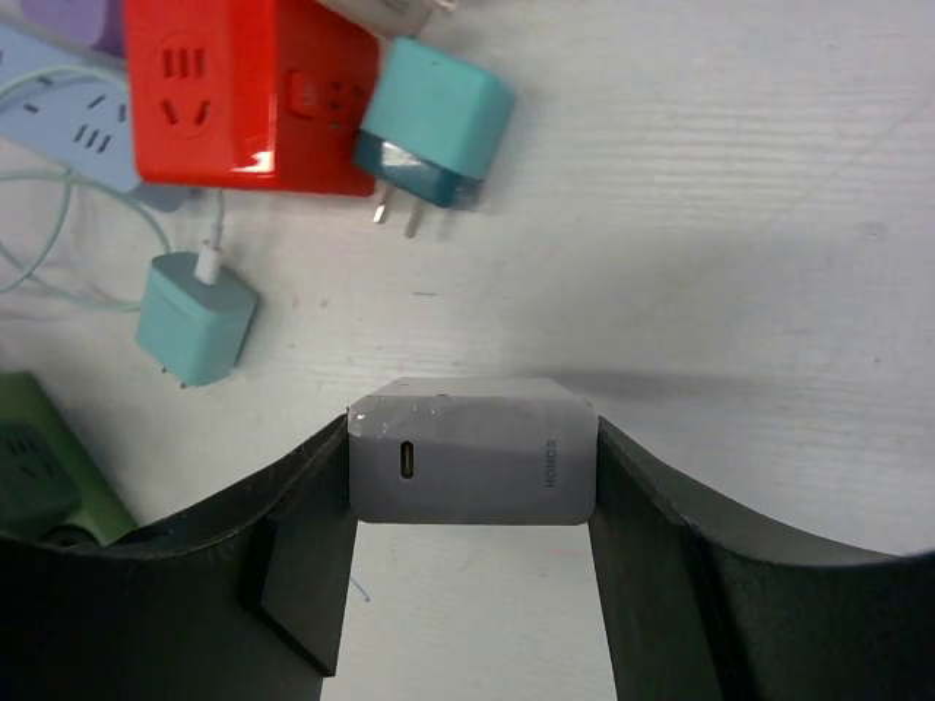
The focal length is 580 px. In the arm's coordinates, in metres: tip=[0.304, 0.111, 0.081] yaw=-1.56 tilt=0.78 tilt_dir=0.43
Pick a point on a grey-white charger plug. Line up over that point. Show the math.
Grey-white charger plug: at (471, 453)
Where the gripper would land: (473, 428)
Offset right in the picture: about 0.009 m
Offset up in the picture: about 0.002 m
Picture right, in the arm's axes = (cos(yaw), sin(yaw)) = (cos(-1.56), sin(-1.56)) = (0.011, -1.000)
Picture up, in the arm's axes = (-sin(yaw), cos(yaw)) = (1.000, 0.011)
Move = offset right * picture right + offset up * picture up = 0.009 * (0.011, -1.000) + 0.002 * (1.000, 0.011) = (0.002, -0.009) m
Target = tip + move = (0.304, 0.111) + (0.002, -0.009) = (0.306, 0.102) m
Distance to move = sqrt(0.002^2 + (-0.009)^2) = 0.009 m
Lined up already (within 0.02 m)? 0.009 < 0.02, so yes
